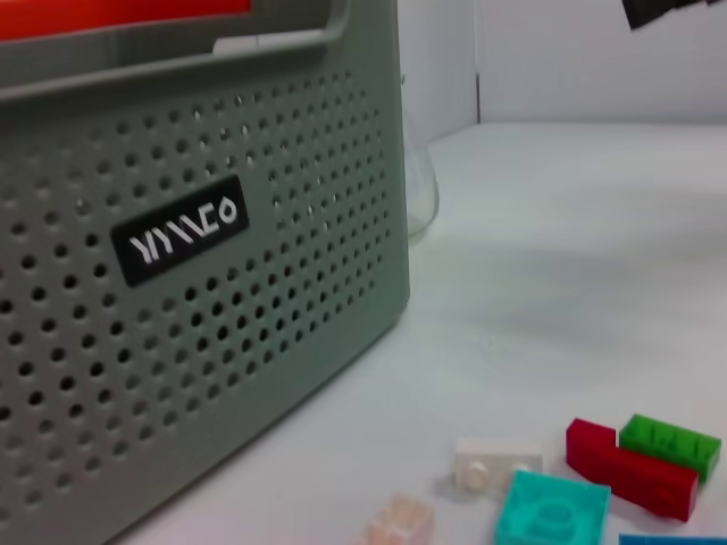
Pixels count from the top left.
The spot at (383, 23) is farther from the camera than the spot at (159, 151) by 0.095 meters.
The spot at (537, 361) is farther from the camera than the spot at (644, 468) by 0.099 meters.
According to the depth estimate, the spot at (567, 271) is 0.441 meters from the camera.
